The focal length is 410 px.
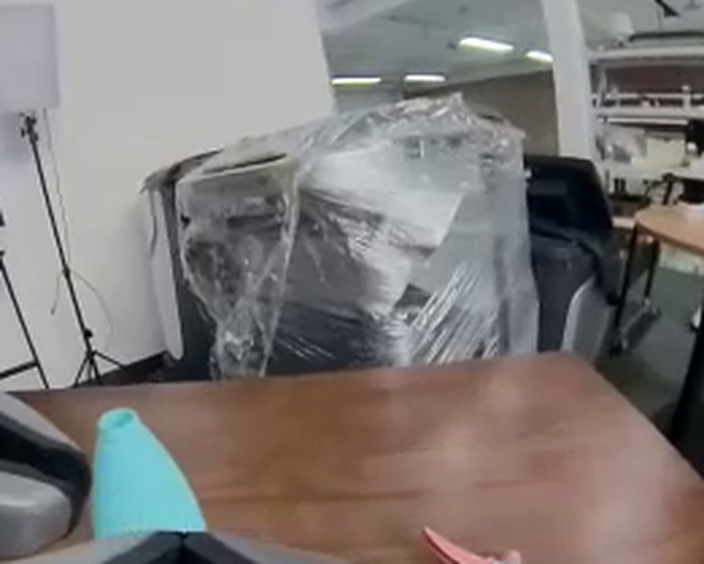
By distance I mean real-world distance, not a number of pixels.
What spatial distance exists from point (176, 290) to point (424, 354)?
3.576 ft

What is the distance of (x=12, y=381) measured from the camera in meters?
1.205

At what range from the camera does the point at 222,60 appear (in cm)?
193.7

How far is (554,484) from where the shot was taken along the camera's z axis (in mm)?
349

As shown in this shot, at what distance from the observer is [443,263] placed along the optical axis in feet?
2.274

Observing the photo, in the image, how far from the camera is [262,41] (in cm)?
215.2

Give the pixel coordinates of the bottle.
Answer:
(138, 473)

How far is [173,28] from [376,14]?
115.14 inches

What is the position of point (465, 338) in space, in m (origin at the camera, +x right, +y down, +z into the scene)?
(0.207, 0.099, 0.776)

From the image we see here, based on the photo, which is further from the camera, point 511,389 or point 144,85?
point 144,85

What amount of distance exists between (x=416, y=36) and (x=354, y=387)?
16.923ft

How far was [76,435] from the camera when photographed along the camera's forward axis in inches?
15.45

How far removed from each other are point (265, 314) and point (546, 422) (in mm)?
394

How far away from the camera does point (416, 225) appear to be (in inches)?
25.60

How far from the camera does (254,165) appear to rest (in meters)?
0.619

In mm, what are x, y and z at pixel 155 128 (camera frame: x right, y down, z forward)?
(-834, -724, 1648)

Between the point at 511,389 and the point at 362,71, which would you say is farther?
the point at 362,71

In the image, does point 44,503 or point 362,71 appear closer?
point 44,503
